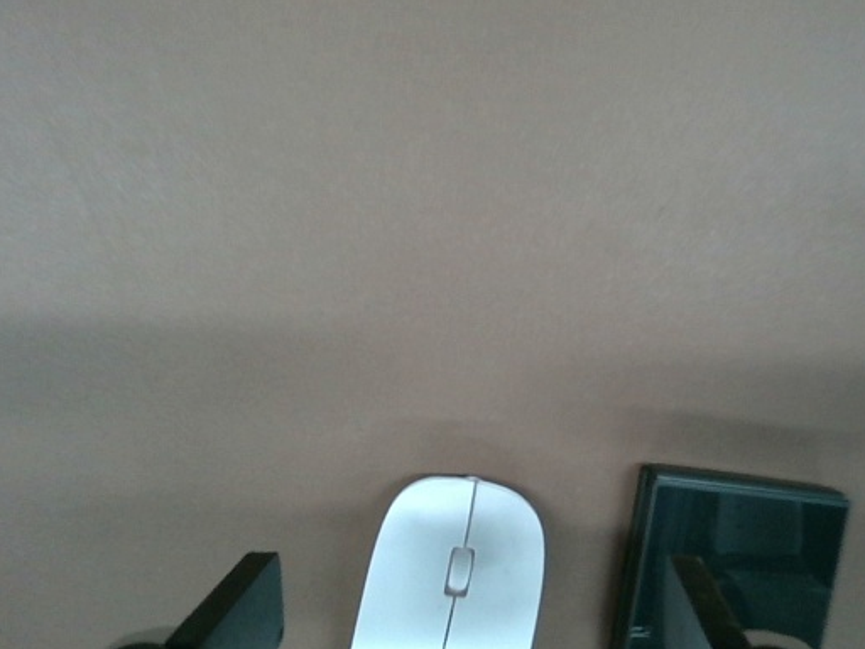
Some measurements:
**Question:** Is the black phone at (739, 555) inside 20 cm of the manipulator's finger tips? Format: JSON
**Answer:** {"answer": true}

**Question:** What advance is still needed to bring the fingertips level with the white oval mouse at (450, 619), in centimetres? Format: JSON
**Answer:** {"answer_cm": 3.5}

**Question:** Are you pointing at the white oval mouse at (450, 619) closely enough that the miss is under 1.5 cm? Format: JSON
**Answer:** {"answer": false}

